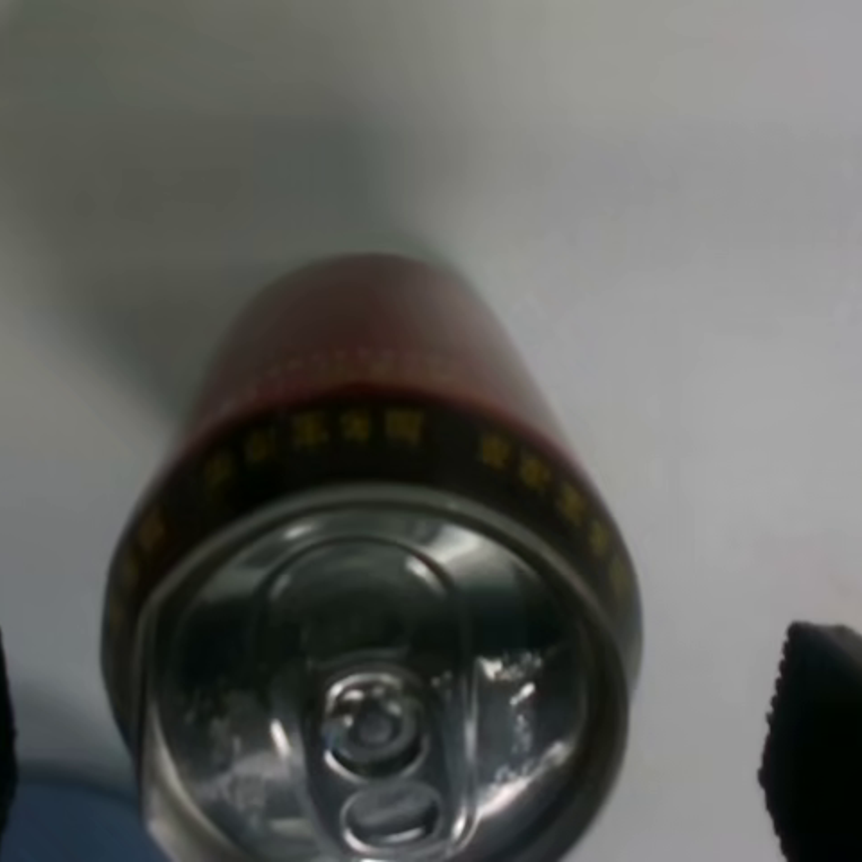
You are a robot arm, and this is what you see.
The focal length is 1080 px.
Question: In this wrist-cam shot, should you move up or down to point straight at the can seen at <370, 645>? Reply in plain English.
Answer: The gripper should go up.

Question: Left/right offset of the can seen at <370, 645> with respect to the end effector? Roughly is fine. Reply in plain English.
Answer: It comes to 4 mm left.

